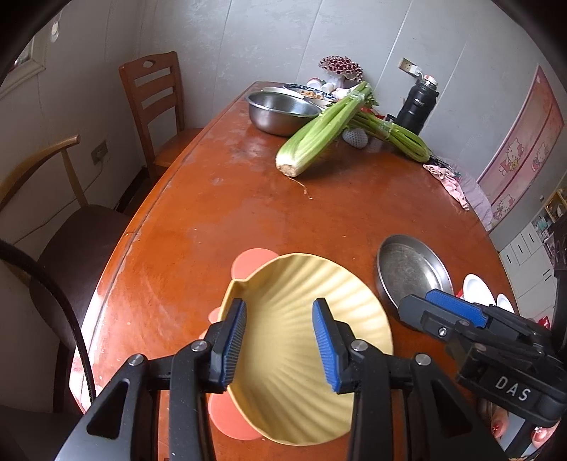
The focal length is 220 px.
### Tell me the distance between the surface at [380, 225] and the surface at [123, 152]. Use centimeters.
126.7 cm

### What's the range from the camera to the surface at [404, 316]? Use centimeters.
12.1 cm

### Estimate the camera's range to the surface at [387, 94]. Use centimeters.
81.7 cm

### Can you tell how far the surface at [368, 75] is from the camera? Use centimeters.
75.1 cm

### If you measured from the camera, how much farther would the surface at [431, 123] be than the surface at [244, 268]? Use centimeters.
71.4 cm

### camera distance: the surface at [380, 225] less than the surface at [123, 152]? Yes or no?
yes

